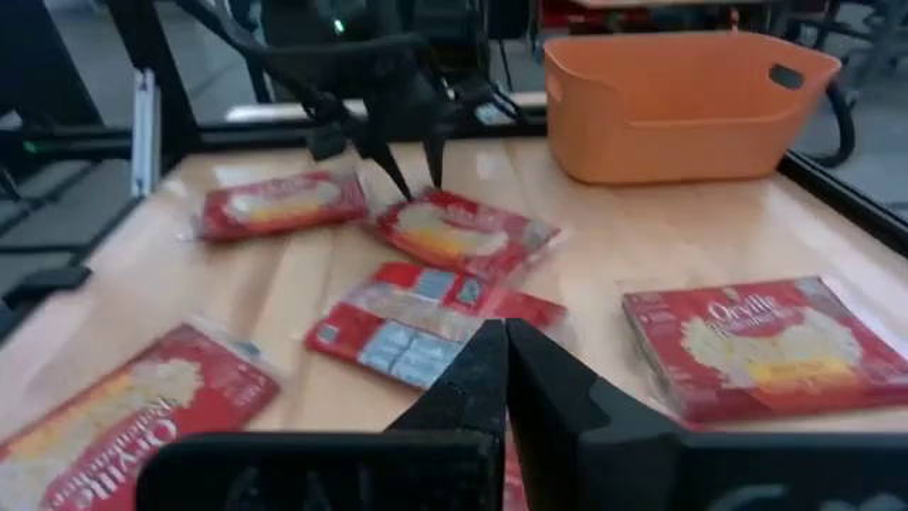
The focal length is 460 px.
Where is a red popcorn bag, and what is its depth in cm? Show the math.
Location: (281, 205)
Edges: (198, 219), (363, 190)
Size in the image = sqrt((363 - 198)^2 + (219 - 190)^2) = 168 px
True size ≈ 15.7 cm
Depth = focal length * true size / size in the image = 460 * 15.7 / 168 = 43.0 cm
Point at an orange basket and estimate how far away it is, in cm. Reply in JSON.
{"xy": [683, 107], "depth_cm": 59.2}
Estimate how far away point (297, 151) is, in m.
0.593
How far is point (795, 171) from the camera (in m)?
0.495
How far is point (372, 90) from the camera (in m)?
0.386
